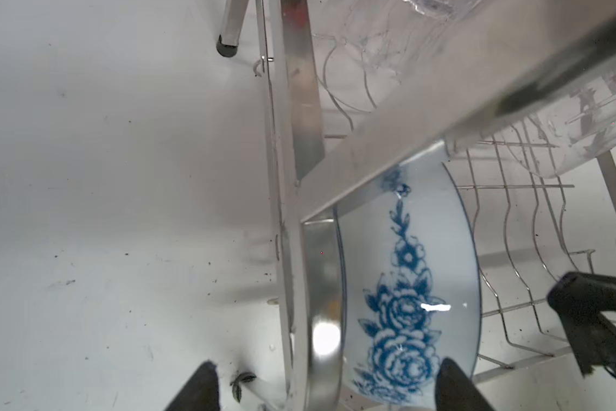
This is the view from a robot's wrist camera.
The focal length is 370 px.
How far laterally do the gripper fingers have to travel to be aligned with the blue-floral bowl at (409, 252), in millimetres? Right: 31 mm.
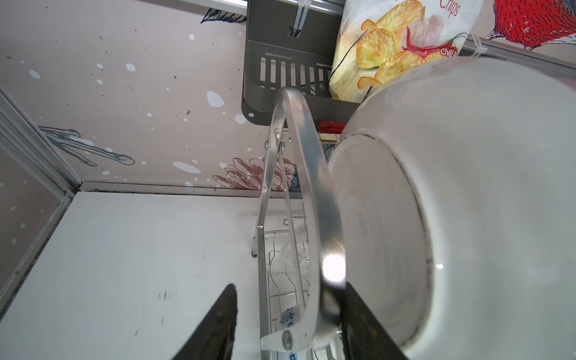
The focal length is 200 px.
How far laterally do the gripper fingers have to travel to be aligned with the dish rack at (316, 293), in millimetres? Right: 13 mm.
